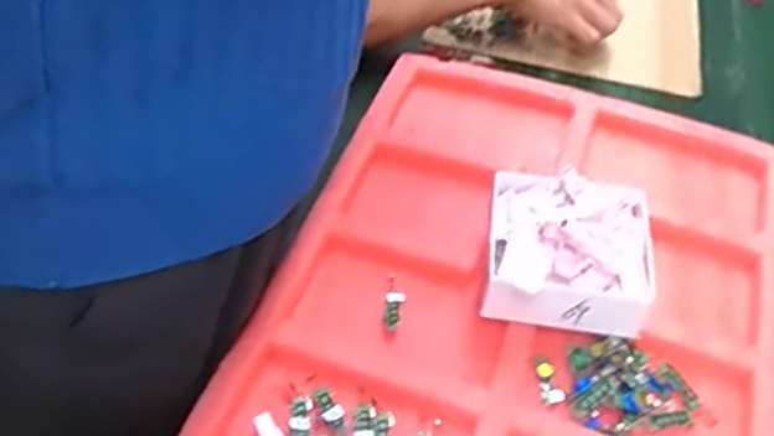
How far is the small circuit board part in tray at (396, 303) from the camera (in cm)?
58.4
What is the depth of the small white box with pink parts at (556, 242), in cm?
56.5
